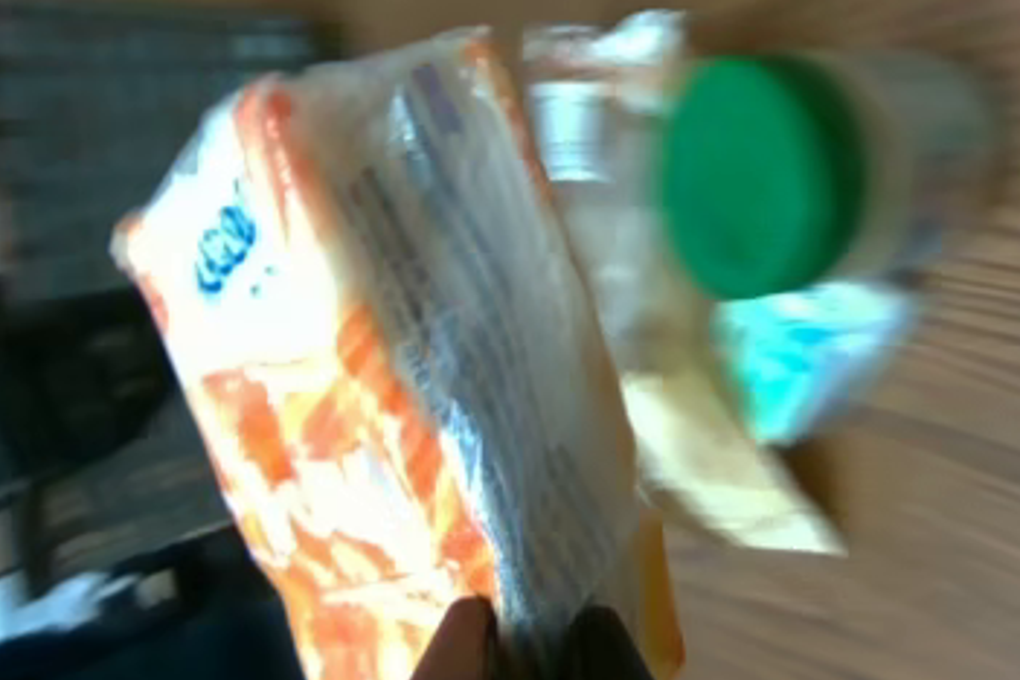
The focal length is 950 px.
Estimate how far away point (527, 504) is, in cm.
8.9
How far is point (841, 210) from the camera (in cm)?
23.0
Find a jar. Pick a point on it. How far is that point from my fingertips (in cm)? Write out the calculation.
Where the fingertips would meet: pixel (559, 653), depth ≈ 9.5 cm
Jar: pixel (832, 146), depth ≈ 22.7 cm
Ahead = object depth - fingertip depth = 22.7 - 9.5 = 13.2 cm
Right of the fingertips ≈ 6.6 cm
Down from the fingertips ≈ -7.3 cm
Distance = √(ahead² + right² + down²) = √(13.2² + 6.6² + (-7.3)²) = 16.5 cm
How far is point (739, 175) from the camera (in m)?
0.245
